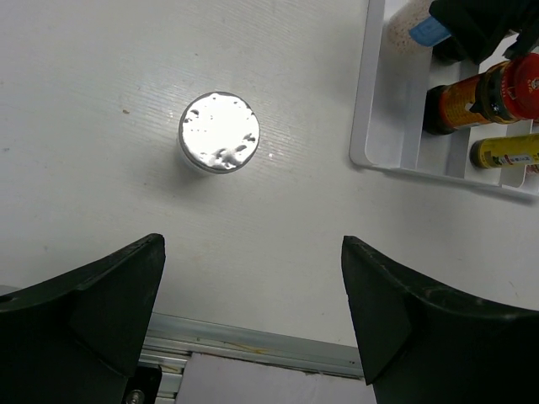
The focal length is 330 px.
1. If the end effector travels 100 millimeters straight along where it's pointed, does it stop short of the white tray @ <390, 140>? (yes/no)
Yes.
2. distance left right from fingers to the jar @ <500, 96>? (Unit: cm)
The off-center distance of the jar @ <500, 96> from the gripper centerline is 24.5 centimeters to the right.
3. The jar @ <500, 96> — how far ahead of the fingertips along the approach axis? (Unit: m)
Only counting the approach direction, the jar @ <500, 96> is forward of the fingertip plane by 0.216 meters.
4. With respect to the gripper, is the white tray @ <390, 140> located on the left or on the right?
Relative to the end effector, the white tray @ <390, 140> falls on the right.
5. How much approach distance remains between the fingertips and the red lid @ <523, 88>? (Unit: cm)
The axial distance from the jaws to the red lid @ <523, 88> is 20.7 centimeters.
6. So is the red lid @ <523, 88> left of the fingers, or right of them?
To line up with the red lid @ <523, 88>, the gripper must shift right.
